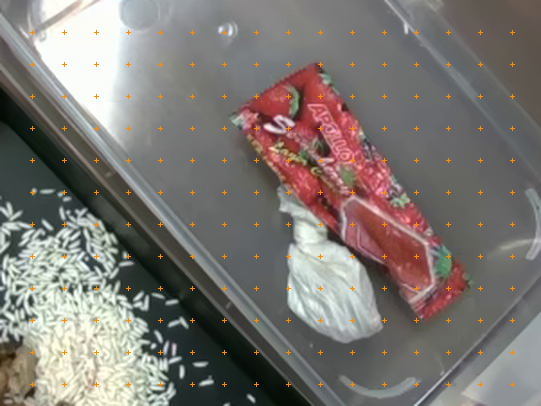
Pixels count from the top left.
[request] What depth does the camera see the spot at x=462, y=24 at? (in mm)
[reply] It's about 306 mm away.
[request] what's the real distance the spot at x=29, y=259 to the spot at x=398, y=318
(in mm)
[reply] Around 179 mm, point to point.
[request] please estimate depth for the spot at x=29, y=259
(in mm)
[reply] It's 270 mm away.
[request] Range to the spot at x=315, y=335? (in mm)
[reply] It's 281 mm away.
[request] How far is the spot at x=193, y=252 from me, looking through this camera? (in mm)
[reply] It's about 187 mm away.
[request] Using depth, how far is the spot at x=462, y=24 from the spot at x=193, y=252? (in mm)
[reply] Roughly 205 mm in a straight line.
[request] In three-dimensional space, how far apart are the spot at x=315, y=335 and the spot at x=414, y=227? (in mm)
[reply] They're about 71 mm apart.
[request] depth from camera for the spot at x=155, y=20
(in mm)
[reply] It's 300 mm away.
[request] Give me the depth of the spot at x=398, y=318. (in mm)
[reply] 290 mm, roughly.
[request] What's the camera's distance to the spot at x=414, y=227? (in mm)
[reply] Depth: 278 mm.
